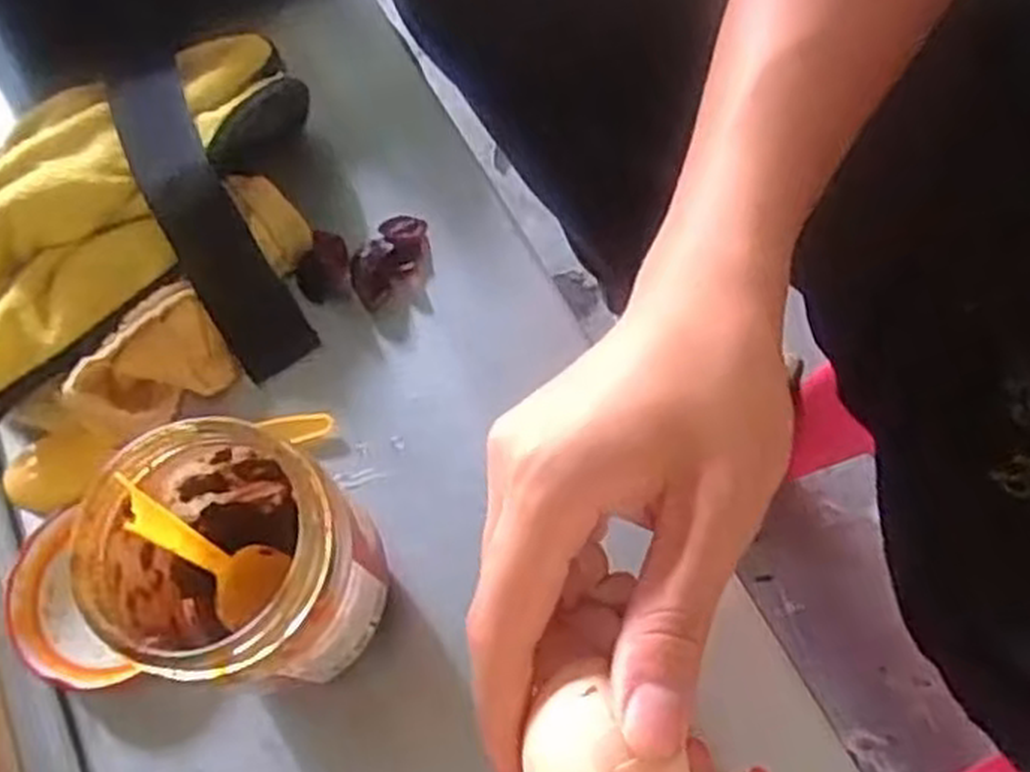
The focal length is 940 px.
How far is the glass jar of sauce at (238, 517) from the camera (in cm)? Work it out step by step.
Edge pixels: (69, 549), (383, 549)
Physical span ≈ 10.1 cm
Span in pixels = 383 − 69 = 314 px
Depth = focal length × physical span / span in pixels = 940 × 10.1 / 314 = 30.2 cm
